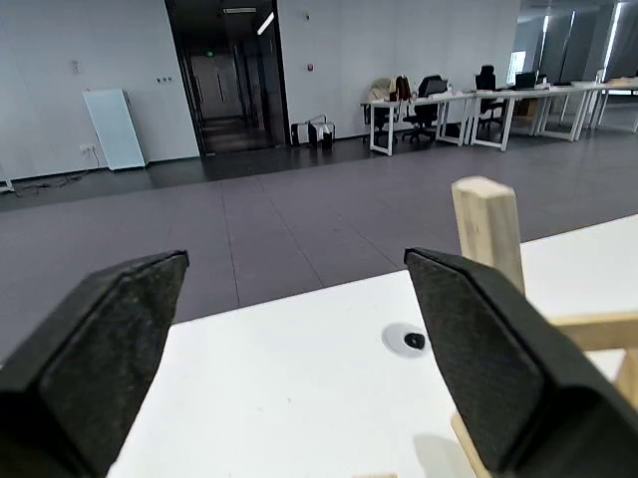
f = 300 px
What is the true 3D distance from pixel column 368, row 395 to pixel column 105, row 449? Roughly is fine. Roughly 30cm in a straight line.
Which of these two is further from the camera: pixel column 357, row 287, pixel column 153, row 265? Pixel column 357, row 287.
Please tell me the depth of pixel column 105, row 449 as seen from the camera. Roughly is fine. Roughly 6cm.
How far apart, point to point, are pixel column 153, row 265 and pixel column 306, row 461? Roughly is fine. It's about 27cm.
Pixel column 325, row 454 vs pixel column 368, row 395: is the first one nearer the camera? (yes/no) Yes
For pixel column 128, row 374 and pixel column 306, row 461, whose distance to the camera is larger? Pixel column 306, row 461 is further away.
